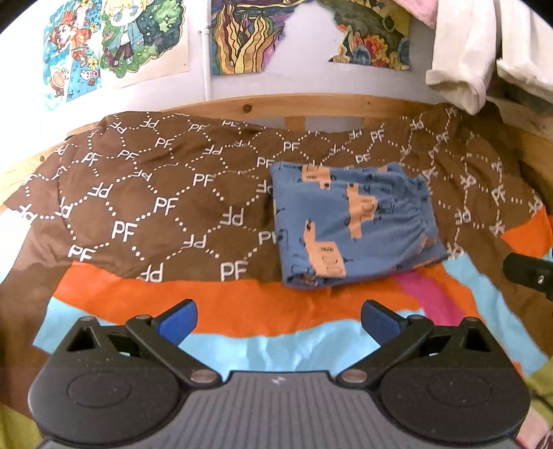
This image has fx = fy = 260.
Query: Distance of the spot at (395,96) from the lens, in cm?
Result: It's roughly 59.0 centimetres from the lens.
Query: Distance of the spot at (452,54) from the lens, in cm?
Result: About 30.2 centimetres from the camera.
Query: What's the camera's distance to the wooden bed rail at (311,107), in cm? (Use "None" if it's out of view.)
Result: Looks like 54.2 centimetres.
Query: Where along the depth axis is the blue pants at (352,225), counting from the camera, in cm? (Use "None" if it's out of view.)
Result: Approximately 30.9 centimetres.
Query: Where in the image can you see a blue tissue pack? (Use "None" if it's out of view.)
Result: None
